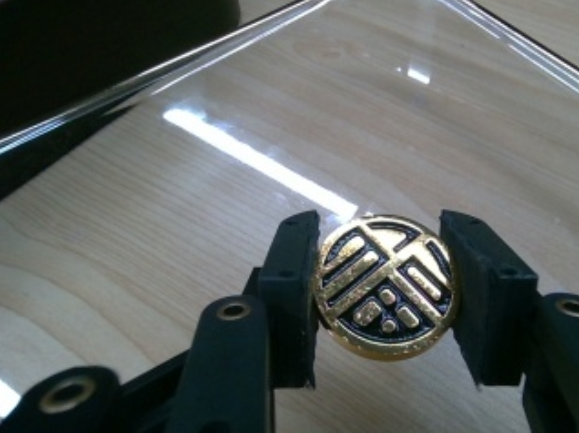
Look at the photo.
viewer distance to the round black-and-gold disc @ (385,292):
7.9 cm
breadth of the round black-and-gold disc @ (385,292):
2.8 cm
